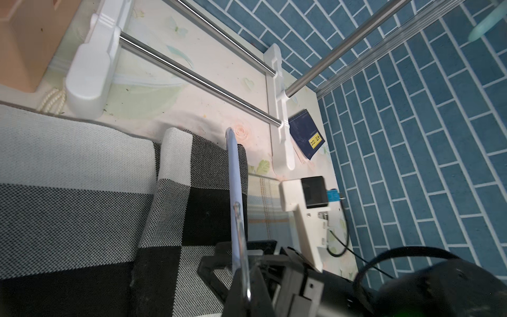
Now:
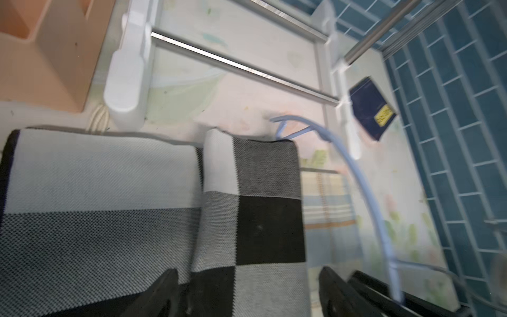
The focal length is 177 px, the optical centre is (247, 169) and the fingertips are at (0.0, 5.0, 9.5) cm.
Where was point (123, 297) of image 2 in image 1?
[64, 271]
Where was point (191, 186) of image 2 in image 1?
[146, 175]
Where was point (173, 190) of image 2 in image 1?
[127, 177]
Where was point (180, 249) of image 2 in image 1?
[129, 230]
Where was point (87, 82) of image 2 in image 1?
[44, 65]
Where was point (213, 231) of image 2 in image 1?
[163, 214]
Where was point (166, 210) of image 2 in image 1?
[118, 193]
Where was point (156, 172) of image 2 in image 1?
[112, 158]
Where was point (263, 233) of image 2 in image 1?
[210, 219]
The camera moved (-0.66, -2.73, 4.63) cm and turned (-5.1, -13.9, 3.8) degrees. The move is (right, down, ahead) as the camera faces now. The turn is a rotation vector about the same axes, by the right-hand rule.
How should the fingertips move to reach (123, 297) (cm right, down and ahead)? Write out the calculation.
Same point in image 1: (64, 271)
Lens distortion: small
With the camera's turn undone = (64, 271) rotated by (5.1, 13.9, -3.8) degrees = (146, 244)
Disparity in y = 244 - 297 = -53 px
Pixels from centre = 244 - 169 = 75 px
Depth = (focal length * move down - pixels from centre * move ahead) / disparity = (177 * (-2.73) - 75 * 4.63) / (-53) = (-483.21 - 347.25) / (-53) = -830.46 / (-53) = 15.7 cm
Right of the camera: about -11.0 cm
Down from the camera: about 10.5 cm
Offset = (right, down, depth) - fingertips = (-11.0, 10.5, 15.7) - (0.0, 5.0, 9.5) = (-11.0, 5.5, 6.2) cm
Between the fingers? no
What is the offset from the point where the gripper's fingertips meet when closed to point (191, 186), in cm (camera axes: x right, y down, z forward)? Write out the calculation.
Same point in image 1: (146, 175)
Lens distortion: small
With the camera's turn undone = (146, 175) rotated by (5.1, 13.9, -3.8) degrees = (197, 164)
Disparity in y = 164 - 186 = -22 px
Pixels from centre = 164 - 169 = -5 px
Depth = (focal length * move down - pixels from centre * move ahead) / disparity = (177 * (-2.73) - (-5) * 4.63) / (-22) = (-483.21 - (-23.15)) / (-22) = -460.06 / (-22) = 20.9 cm
Right of the camera = (x - centre x) * depth / focal length = (191 - 247) * 20.9 / 177 = -6.6 cm
Down from the camera = (y - centre y) * depth / focal length = (186 - 169) * 20.9 / 177 = 2.0 cm
Offset = (right, down, depth) - fingertips = (-6.6, 2.0, 20.9) - (0.0, 5.0, 9.5) = (-6.6, -3.0, 11.4) cm
Between the fingers? no
